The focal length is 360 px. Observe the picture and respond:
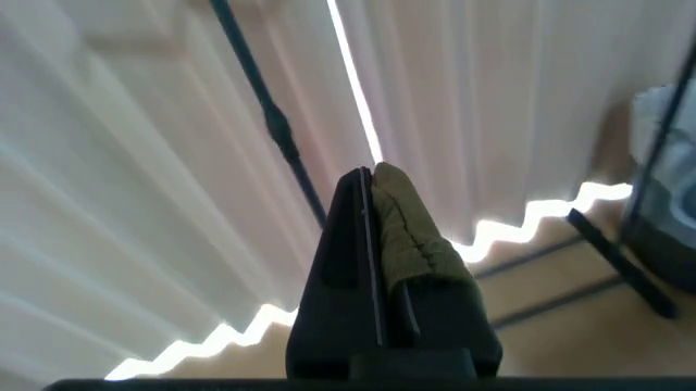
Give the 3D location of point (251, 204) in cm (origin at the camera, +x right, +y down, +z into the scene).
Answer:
(-22.4, 2.9, 87.7)

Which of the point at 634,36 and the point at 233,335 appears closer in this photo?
the point at 634,36

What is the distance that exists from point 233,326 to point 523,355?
2.862 feet

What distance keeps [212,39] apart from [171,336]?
3.192ft

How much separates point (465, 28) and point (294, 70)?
1.159 feet

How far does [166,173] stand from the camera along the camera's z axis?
2.453 feet

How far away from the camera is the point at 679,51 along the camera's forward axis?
885mm

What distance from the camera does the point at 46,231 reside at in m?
0.785

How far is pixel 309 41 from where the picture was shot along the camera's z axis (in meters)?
0.641

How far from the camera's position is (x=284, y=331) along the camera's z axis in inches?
48.42

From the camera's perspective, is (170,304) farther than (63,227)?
Yes

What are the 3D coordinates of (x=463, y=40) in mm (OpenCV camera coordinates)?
(243, -307, 722)

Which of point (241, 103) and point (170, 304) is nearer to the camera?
point (241, 103)

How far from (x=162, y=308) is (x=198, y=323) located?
133 mm

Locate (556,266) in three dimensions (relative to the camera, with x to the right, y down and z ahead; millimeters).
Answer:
(645, 226, 1077)

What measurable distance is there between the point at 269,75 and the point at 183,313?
786 mm

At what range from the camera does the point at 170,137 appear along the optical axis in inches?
26.84

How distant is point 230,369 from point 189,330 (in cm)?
18.9

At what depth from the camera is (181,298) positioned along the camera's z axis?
101.9 cm

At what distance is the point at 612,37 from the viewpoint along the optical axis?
804 millimetres

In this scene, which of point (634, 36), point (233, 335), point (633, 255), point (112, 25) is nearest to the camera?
point (112, 25)

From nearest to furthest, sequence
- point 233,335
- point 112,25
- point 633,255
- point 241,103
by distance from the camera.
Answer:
point 112,25
point 241,103
point 633,255
point 233,335

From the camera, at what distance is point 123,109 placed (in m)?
0.631
